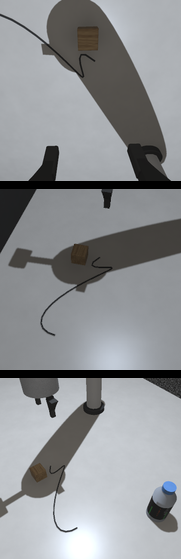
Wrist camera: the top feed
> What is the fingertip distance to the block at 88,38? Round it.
Roughly 19 centimetres.
